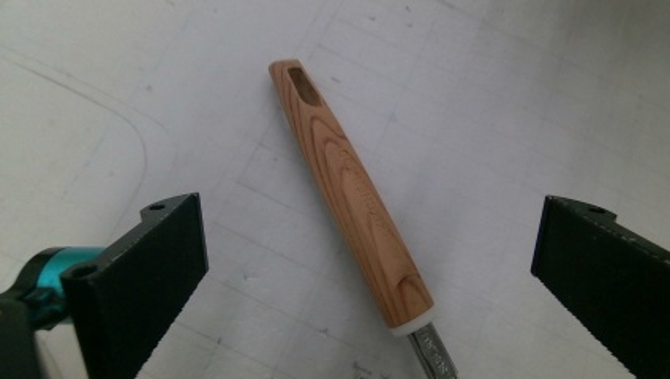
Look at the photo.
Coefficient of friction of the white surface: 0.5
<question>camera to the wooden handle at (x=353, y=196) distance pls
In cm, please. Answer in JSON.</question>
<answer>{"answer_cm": 12.9}</answer>
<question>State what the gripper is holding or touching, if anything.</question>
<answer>The gripper's jaws are open and it isn't holding anything.</answer>
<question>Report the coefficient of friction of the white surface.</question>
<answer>0.5</answer>
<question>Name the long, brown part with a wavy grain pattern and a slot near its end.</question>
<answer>A wood-look handle</answer>
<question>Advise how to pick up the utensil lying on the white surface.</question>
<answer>Close the jaws across the narrow width of its handle, near the middle, and lift it gently.</answer>
